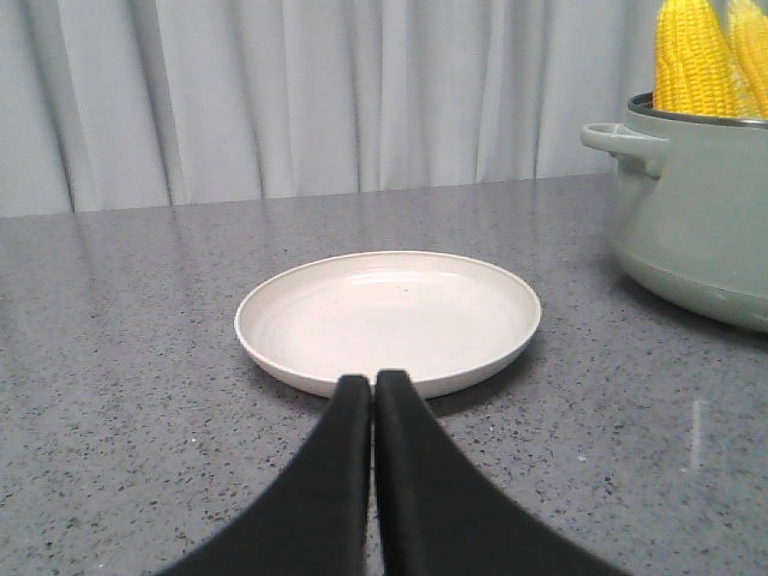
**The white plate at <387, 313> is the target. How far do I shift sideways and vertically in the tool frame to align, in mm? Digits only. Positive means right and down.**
[+17, +118]

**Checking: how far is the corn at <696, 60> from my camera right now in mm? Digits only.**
406

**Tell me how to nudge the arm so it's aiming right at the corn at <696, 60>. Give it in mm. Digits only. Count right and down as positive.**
[+224, -50]

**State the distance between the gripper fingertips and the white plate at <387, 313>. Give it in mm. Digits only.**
306

